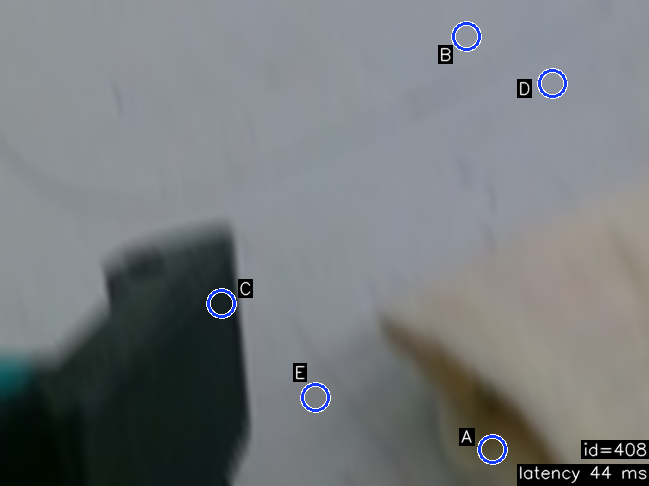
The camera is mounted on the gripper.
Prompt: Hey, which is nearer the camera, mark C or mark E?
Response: The closer one is mark C.

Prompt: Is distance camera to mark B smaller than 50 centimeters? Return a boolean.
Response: True

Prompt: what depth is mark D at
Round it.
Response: Around 19 centimeters.

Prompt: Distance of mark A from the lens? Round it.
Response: The depth is 14 centimeters.

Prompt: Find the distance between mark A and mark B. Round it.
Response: It's about 10 centimeters.

